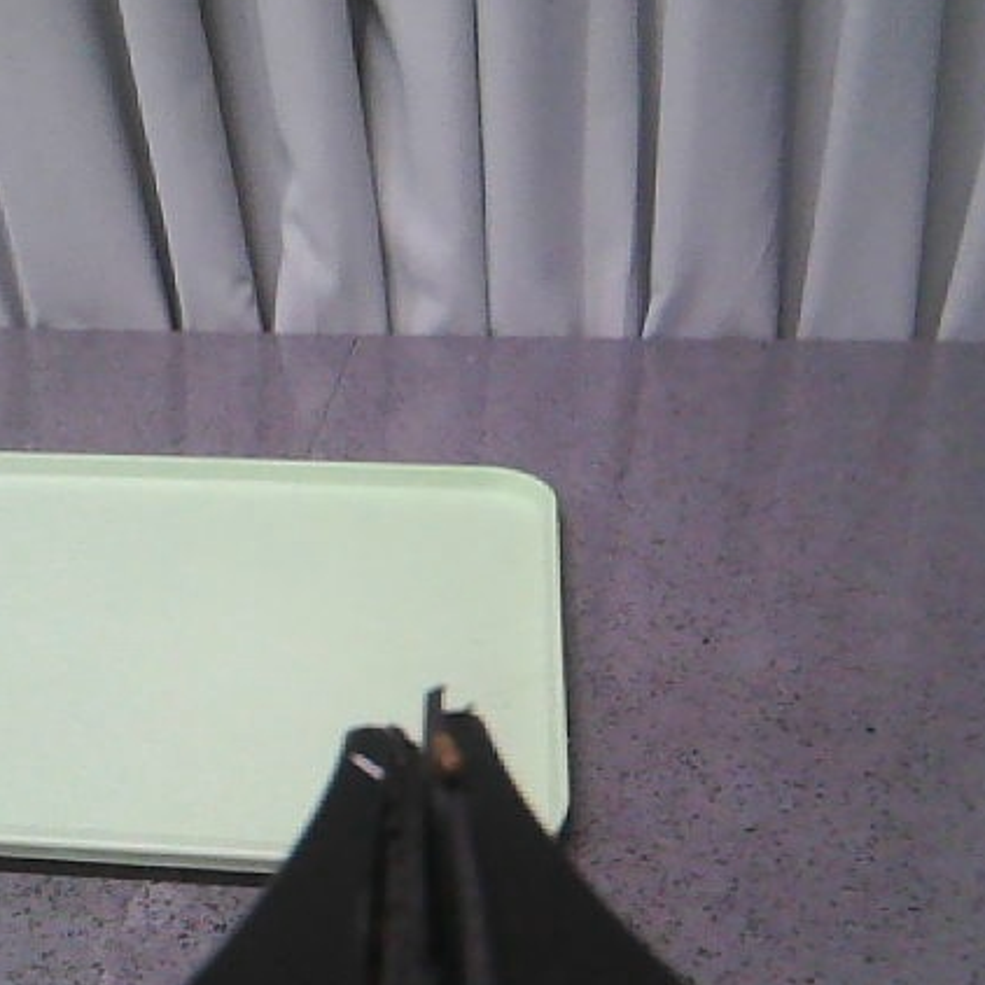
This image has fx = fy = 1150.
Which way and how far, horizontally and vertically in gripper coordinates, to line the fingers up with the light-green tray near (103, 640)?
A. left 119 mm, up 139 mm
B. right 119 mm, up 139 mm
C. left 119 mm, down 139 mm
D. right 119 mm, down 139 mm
C
